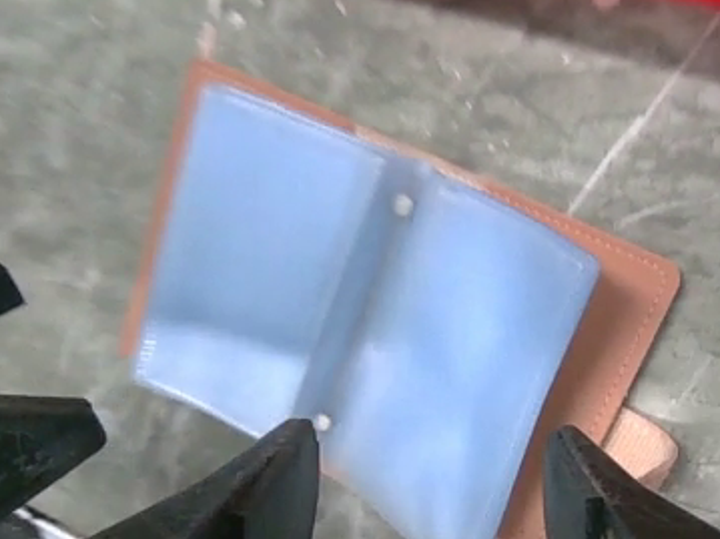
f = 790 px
Horizontally, the leather near (638, 281) is offset from the gripper to the right.
